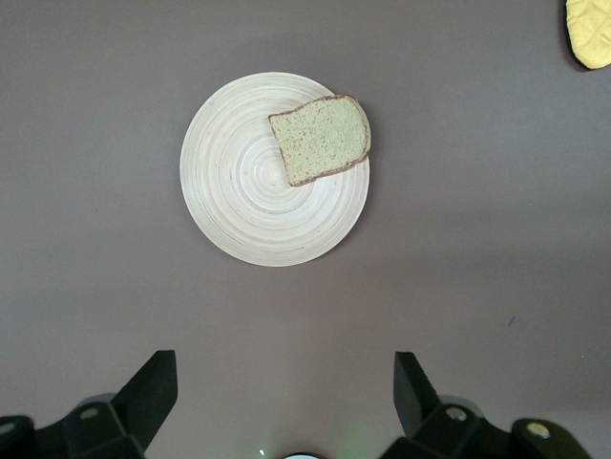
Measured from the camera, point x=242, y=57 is 23.4 inches away.
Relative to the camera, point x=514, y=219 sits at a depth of 23.7 inches.
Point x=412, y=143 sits 23.5 inches from the camera.
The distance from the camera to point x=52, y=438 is 4.0 inches.
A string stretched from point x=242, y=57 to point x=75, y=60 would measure 11.0 inches.
